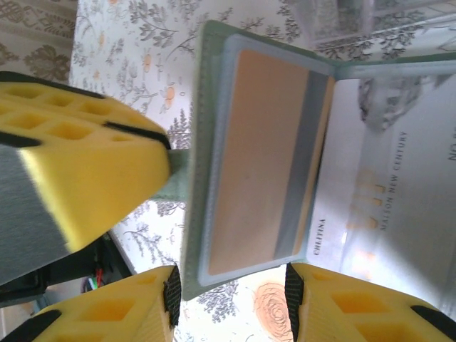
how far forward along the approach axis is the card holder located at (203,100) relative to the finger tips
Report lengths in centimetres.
Approximately 2.0 centimetres.

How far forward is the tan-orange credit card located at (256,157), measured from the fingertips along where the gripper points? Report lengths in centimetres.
Approximately 2.7 centimetres.

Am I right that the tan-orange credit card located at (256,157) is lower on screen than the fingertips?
No.

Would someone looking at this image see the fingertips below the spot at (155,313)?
No.

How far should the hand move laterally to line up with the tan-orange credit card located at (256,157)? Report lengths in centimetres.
0.9 centimetres to the right.

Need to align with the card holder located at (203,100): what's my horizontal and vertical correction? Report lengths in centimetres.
0.9 centimetres to the left / 5.5 centimetres up.

